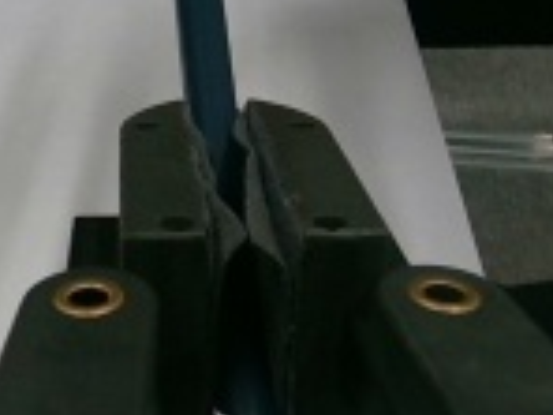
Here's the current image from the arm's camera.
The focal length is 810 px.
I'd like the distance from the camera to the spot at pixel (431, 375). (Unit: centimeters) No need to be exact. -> 7 cm
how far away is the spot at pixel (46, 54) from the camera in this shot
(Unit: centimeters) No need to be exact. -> 34 cm
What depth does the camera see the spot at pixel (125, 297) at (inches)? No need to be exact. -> 3 in
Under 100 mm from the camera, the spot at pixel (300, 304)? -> Yes
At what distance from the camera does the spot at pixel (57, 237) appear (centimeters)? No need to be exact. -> 25 cm
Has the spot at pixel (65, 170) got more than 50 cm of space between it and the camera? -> No
